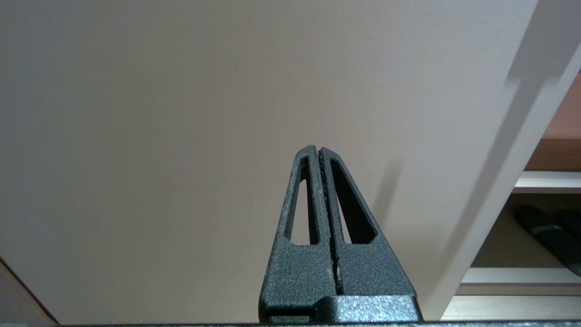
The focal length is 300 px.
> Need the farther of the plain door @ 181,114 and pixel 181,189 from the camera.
Pixel 181,189.
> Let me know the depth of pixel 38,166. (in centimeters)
45.5 centimeters.
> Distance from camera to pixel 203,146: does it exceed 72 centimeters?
No.
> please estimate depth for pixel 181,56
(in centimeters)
37.0 centimeters.
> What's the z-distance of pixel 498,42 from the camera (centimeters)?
37.3 centimeters.
